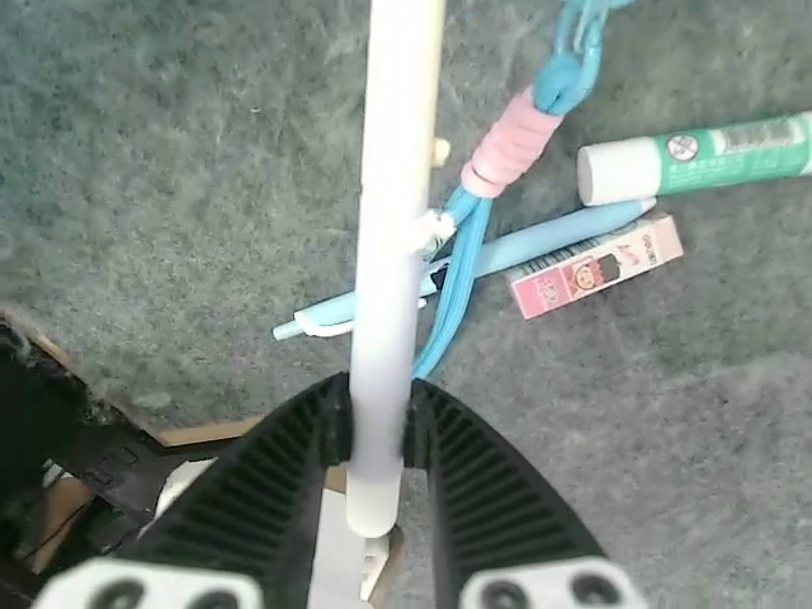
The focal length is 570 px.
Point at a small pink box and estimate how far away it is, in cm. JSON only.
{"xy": [595, 267], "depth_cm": 20.1}
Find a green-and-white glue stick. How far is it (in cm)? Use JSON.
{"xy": [697, 156], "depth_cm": 18.5}
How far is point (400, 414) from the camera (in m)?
0.13
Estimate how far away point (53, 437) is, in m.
0.24
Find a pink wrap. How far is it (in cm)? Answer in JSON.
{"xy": [522, 127], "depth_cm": 15.3}
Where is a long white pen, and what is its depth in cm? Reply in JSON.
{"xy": [392, 230], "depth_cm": 11.0}
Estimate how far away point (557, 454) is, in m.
0.25
